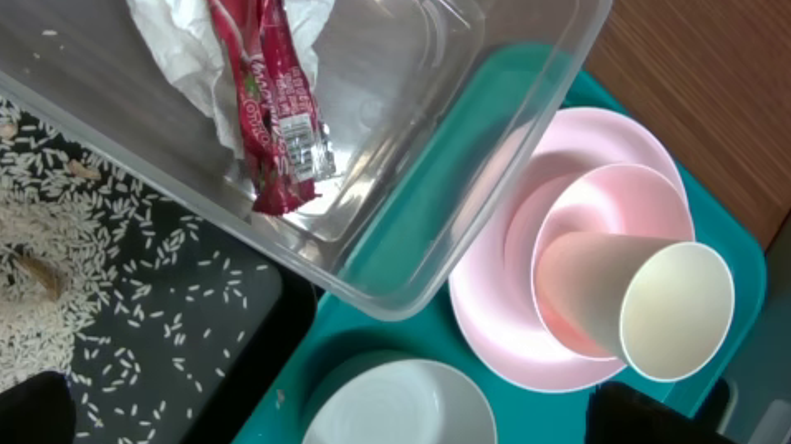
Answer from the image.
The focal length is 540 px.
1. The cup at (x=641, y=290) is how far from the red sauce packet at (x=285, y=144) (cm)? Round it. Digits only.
20
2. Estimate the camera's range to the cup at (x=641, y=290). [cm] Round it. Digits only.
27
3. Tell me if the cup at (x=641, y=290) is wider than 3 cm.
yes
